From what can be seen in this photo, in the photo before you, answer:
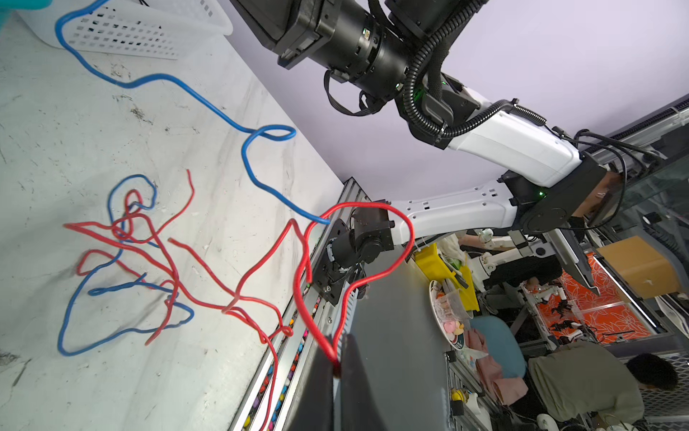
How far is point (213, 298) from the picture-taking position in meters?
0.300

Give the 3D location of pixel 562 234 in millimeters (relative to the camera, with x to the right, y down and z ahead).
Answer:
(519, 48, 561)

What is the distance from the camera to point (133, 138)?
31.5cm

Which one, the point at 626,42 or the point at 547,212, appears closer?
the point at 547,212

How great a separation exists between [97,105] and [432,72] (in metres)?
0.397

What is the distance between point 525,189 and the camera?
35.8 centimetres

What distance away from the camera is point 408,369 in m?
0.532

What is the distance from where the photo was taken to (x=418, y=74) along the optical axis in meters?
0.240

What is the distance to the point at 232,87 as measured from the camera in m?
0.521

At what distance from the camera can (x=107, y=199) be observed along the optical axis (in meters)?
0.264

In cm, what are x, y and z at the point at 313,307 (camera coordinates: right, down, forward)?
(-4.2, 15.3, 41.9)

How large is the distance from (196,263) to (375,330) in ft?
1.210

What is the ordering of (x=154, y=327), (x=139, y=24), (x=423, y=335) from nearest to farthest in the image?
(x=154, y=327) → (x=139, y=24) → (x=423, y=335)

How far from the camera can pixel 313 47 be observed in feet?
0.654

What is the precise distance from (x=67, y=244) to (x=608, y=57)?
907 mm

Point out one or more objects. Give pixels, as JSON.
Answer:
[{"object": "thin red-orange wire", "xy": [366, 203]}]

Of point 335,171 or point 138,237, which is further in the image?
point 335,171

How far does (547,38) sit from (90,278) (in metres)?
0.821
